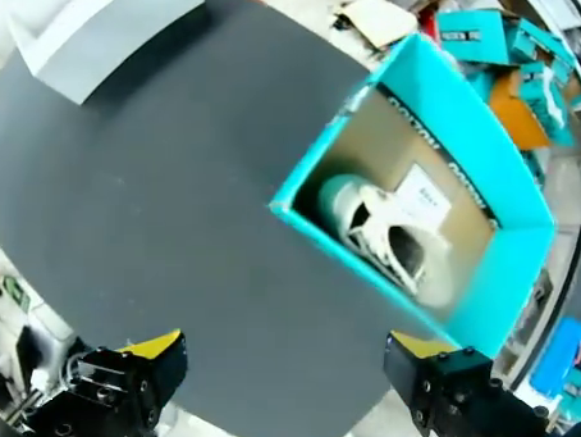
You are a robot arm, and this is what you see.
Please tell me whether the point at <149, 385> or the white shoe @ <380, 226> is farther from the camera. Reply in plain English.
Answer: The white shoe @ <380, 226> is more distant.
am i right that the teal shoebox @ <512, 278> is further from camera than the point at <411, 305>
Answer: yes
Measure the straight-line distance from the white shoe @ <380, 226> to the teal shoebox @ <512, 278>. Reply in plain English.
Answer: Around 11.4 inches, point to point.
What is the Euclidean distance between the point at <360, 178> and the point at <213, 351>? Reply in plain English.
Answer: Straight line: 13.6 inches.
